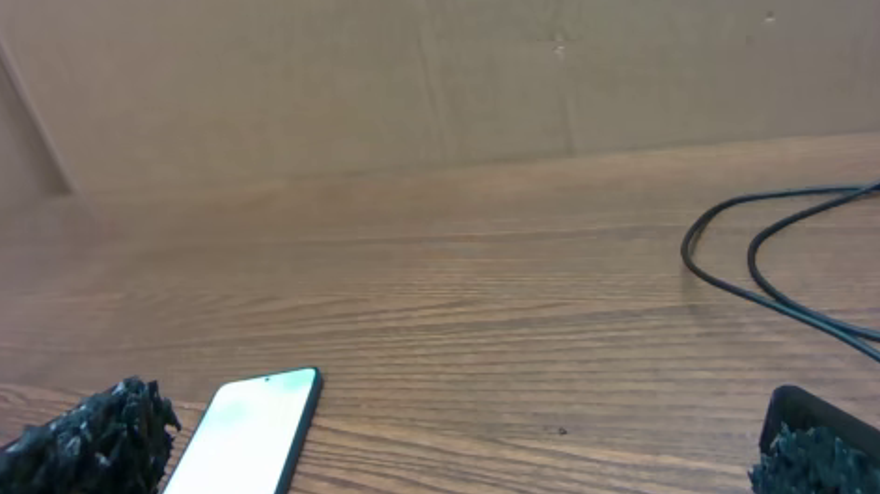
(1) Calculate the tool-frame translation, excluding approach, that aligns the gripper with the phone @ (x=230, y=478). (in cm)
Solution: Move 13.6 cm to the left and 21.4 cm down.
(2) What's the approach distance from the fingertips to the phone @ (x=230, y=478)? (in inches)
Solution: It's 6.6 in.
